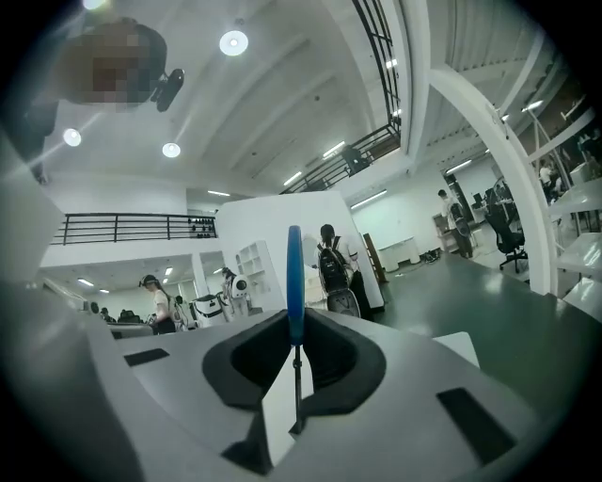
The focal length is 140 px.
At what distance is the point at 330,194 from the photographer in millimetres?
2265

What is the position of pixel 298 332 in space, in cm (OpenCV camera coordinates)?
(0.0, 7.4, 10.0)

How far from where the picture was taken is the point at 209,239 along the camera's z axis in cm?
410.0

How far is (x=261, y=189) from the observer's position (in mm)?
6980

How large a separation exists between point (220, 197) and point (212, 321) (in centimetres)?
540.4

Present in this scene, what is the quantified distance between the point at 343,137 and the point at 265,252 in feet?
20.360

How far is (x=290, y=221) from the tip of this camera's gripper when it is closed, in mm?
2630

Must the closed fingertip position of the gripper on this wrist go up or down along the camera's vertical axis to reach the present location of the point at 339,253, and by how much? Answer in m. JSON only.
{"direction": "down", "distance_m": 0.110}

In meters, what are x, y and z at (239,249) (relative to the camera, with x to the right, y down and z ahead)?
(-1.580, 0.281, 3.613)

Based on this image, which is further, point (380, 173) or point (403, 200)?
point (403, 200)

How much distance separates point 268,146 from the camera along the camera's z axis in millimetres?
5195

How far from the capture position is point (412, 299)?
67.97 inches

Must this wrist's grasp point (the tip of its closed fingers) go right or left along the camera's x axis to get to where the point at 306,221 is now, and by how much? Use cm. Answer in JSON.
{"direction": "right", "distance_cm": 13.8}

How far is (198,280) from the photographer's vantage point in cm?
348.9

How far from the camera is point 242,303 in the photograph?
2.387 metres

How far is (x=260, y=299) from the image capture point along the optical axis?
9.714ft

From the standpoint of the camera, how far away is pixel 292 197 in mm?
2669

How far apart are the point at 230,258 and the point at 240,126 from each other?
4.460 metres

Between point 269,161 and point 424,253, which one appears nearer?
point 424,253

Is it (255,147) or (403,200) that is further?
(255,147)

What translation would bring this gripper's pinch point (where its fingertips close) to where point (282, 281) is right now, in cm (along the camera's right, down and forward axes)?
(-32.7, 84.7, 274.9)

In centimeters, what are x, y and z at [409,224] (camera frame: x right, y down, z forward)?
(322.1, -40.5, 351.3)

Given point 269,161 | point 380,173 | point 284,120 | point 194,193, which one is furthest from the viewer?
point 269,161

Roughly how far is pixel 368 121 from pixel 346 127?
3.980 ft

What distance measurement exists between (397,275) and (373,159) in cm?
303.7

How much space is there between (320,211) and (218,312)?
3235 millimetres

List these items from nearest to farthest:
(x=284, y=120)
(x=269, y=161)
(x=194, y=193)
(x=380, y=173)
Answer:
(x=380, y=173)
(x=284, y=120)
(x=194, y=193)
(x=269, y=161)
